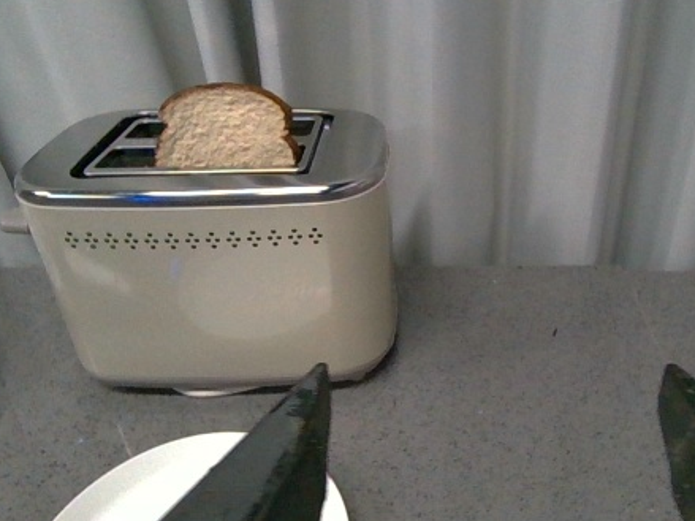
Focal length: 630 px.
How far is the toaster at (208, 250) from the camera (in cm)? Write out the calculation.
True size: about 23.9 cm
Edges: (44, 259), (392, 240)
Size in the image = sqrt((392 - 44)^2 + (259 - 240)^2) = 349 px
Distance = focal length * true size / size in the image = 630 * 23.9 / 349 = 43.1 cm
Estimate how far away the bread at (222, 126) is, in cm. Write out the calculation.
True size: about 9.0 cm
Edges: (162, 124), (290, 130)
Size in the image = sqrt((290 - 162)^2 + (130 - 124)^2) = 128 px
Distance = focal length * true size / size in the image = 630 * 9.0 / 128 = 44.3 cm
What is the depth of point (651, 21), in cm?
57.4
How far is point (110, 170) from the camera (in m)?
0.419
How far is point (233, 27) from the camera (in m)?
0.570
